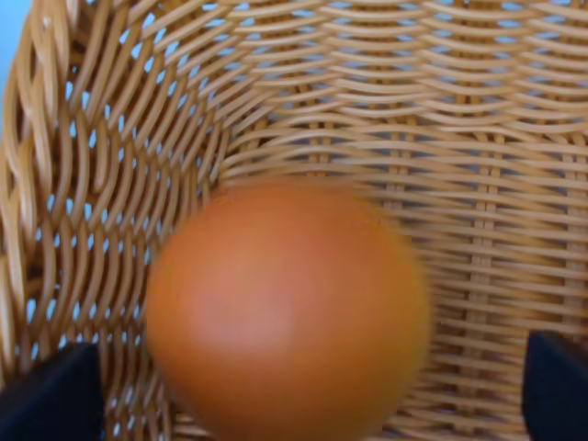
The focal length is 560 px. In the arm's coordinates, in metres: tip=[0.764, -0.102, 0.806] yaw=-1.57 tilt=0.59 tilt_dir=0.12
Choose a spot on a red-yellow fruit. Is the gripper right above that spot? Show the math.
Red-yellow fruit: pixel (286, 308)
Spot straight below the gripper: (307, 361)
Offset right in the image ≈ -0.005 m
Offset up in the image ≈ 0.011 m
Image right, in the arm's axes = (cos(yaw), sin(yaw)) = (cos(-1.57), sin(-1.57)) = (0.001, -1.000)
Image up, in the arm's axes = (-sin(yaw), cos(yaw)) = (1.000, 0.001)
Move = offset right * image right + offset up * image up = -0.005 * (0.001, -1.000) + 0.011 * (1.000, 0.001) = (0.011, 0.005) m
Target = tip + move = (0.764, -0.102) + (0.011, 0.005) = (0.775, -0.097) m
Length of the move = sqrt(0.011^2 + 0.005^2) = 0.012 m
Lined up (within 0.02 m)? 0.012 < 0.02, so yes
